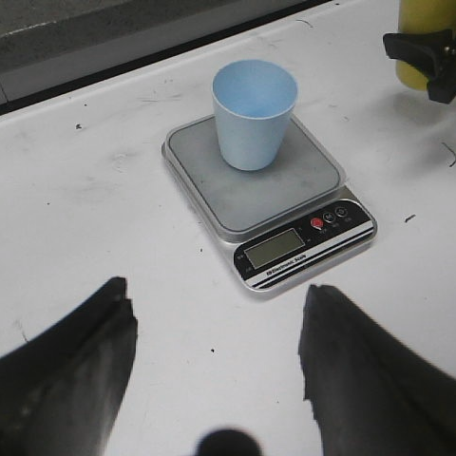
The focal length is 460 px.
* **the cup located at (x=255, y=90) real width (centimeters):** 6.4
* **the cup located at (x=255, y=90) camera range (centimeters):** 43.5
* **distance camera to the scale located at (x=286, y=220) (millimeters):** 438
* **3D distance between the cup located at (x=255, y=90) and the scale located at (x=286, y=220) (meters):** 0.125
